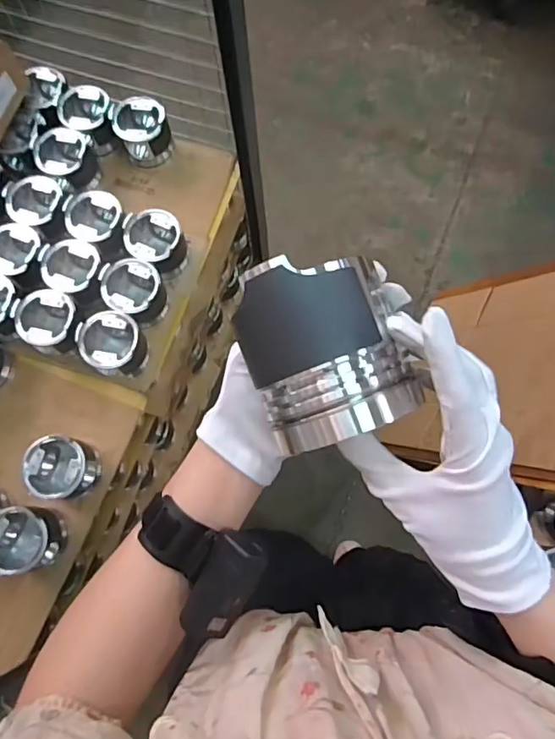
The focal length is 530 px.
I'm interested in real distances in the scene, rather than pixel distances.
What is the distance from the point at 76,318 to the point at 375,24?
1610 millimetres

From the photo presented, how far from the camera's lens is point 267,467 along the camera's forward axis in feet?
1.21

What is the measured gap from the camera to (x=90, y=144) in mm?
1007

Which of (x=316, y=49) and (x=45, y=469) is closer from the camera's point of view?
(x=45, y=469)

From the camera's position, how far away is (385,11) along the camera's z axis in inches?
72.83

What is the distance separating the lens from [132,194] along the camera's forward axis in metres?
1.06

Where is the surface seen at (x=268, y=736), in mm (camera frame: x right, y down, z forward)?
(-4, 167, 240)

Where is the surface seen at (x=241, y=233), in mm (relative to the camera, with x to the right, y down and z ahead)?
(-83, -314, 1222)

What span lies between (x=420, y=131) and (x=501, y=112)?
27.7cm

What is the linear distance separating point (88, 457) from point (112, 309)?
0.812ft

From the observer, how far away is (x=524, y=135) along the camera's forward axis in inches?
68.11

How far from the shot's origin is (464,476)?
0.29 metres

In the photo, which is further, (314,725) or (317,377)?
(317,377)

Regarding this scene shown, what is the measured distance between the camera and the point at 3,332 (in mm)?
919

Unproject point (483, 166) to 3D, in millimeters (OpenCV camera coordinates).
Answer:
(667, -656, 1711)

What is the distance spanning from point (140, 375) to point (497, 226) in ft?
4.12

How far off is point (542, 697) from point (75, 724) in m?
0.26

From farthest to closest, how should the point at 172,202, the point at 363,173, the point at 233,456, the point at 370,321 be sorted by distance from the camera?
the point at 363,173 → the point at 172,202 → the point at 233,456 → the point at 370,321

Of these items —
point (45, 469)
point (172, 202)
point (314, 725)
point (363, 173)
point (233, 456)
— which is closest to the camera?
point (314, 725)

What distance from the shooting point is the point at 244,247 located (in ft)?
4.28

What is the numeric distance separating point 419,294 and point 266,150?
27.36 inches

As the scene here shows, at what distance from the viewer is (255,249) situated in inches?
51.48

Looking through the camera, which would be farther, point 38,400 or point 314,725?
point 38,400
